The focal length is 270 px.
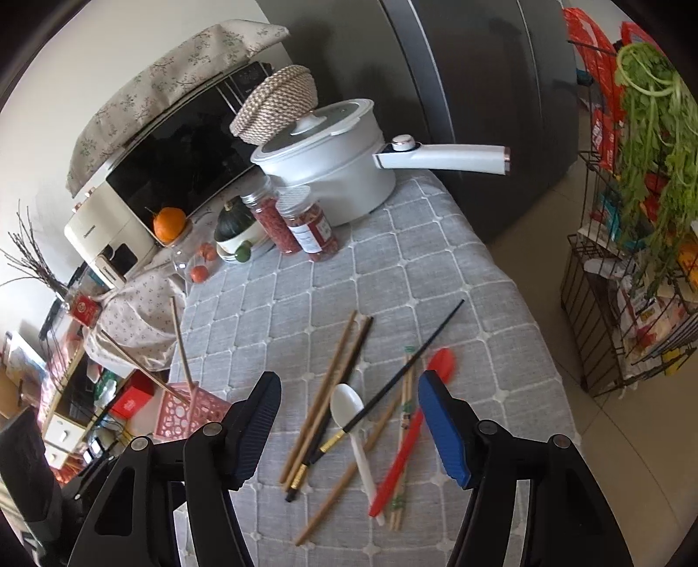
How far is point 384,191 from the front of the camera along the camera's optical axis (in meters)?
0.437

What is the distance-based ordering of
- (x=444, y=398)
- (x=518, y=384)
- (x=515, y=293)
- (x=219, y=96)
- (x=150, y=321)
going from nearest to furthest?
(x=444, y=398)
(x=518, y=384)
(x=515, y=293)
(x=219, y=96)
(x=150, y=321)

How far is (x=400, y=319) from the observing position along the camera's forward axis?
323 mm

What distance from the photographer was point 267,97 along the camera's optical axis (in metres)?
0.301

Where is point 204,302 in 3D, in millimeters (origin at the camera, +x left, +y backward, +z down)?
(309, -508, -11)

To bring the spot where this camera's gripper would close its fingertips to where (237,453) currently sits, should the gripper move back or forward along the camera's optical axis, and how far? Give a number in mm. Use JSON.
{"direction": "back", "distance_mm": 63}

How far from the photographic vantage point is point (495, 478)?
0.171 ft

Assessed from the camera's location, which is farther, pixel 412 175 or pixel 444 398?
pixel 412 175

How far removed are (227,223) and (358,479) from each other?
48.6cm

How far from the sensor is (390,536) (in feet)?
0.598

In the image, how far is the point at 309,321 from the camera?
37.6 cm

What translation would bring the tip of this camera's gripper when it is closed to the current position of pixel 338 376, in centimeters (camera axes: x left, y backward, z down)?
(1.6, -17.5, 4.4)

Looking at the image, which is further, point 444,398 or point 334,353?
point 334,353

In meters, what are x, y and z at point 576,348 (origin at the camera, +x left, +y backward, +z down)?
(-0.510, -0.445, 0.094)

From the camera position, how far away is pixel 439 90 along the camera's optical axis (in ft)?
1.105

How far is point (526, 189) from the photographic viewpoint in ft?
2.031

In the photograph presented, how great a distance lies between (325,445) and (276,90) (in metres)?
0.482

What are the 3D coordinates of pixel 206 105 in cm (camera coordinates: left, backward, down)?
(31.7, -39.9, -44.1)

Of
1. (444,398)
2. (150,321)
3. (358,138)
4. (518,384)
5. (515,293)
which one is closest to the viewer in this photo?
(444,398)

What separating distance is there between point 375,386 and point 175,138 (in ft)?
2.071

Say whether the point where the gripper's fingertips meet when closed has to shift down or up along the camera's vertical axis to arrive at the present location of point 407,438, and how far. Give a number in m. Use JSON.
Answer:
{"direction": "down", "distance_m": 0.089}

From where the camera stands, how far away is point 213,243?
570mm

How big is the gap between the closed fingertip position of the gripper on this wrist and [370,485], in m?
0.163

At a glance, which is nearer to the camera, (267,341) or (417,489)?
(417,489)

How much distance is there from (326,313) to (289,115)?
317mm

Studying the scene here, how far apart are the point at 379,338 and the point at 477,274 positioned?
0.149 m

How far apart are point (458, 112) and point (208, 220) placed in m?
0.590
